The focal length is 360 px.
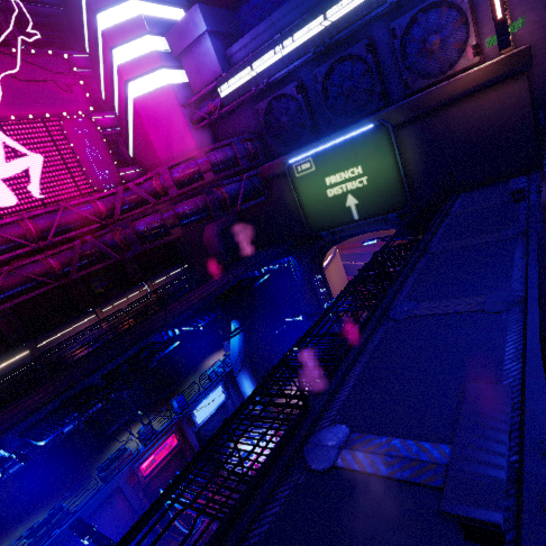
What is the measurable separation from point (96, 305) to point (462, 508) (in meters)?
29.6

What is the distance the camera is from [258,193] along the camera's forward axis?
28409 mm

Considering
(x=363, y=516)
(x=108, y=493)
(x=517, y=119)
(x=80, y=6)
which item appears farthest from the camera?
(x=80, y=6)

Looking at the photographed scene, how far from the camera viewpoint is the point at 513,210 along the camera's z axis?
14.5 m

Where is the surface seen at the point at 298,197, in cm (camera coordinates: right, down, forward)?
(183, -544, 2663)

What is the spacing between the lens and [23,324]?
2452cm

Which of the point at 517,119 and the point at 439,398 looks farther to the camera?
the point at 517,119

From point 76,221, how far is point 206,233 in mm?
9131

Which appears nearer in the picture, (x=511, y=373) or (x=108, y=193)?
(x=511, y=373)

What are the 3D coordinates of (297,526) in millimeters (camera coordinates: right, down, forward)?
(337, 3563, 4825)

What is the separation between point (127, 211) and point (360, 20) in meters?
21.0

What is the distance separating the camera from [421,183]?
2245 cm

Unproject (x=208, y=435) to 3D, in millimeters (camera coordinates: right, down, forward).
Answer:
(-5202, 13101, 28094)

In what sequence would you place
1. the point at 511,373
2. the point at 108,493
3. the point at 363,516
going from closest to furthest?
the point at 363,516 → the point at 511,373 → the point at 108,493

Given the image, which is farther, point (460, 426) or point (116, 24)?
point (116, 24)

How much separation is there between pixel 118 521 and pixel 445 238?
24.3 m

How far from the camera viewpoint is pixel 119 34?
95.7 feet

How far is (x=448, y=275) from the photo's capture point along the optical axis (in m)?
10.9

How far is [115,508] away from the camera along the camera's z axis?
21.2 m

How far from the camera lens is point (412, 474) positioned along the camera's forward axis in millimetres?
4907

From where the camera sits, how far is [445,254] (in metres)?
12.7

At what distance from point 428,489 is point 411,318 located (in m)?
5.14

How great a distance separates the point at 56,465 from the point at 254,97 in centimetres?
3110
